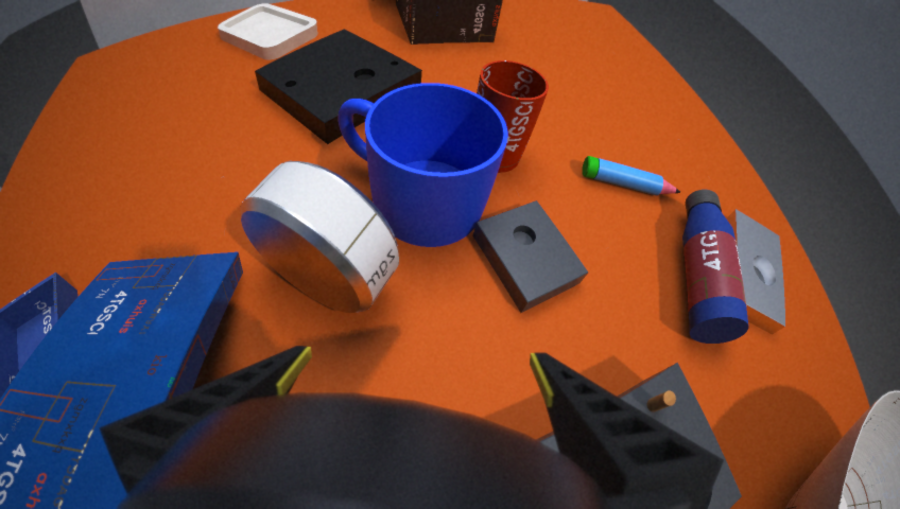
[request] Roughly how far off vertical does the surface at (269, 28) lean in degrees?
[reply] approx. 90°
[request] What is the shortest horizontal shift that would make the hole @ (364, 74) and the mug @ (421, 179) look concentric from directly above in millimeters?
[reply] approx. 132 millimetres
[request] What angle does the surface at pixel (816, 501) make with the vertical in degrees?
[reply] approx. 27°
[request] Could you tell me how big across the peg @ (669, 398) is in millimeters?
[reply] approx. 8 millimetres
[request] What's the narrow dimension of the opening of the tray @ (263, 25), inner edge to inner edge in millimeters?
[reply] approx. 58 millimetres
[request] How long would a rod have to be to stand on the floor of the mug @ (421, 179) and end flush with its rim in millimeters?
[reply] approx. 67 millimetres
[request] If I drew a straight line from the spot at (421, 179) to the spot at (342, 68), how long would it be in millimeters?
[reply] approx. 186 millimetres
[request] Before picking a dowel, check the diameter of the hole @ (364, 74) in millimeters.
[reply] approx. 18 millimetres
